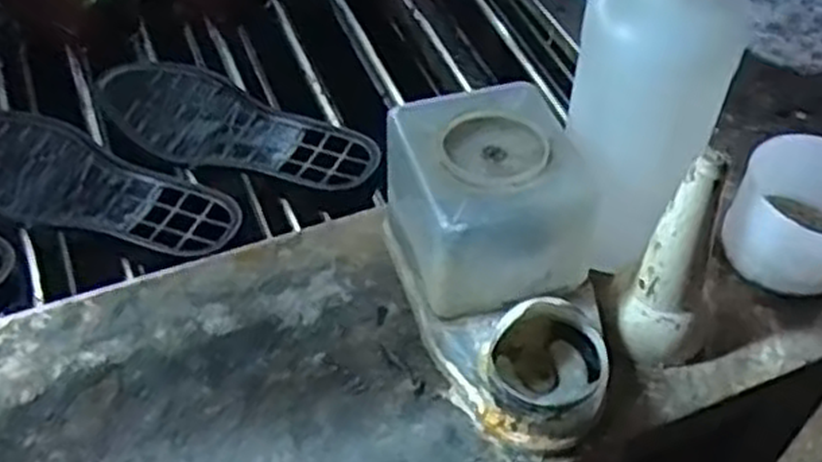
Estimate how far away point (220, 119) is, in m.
0.72
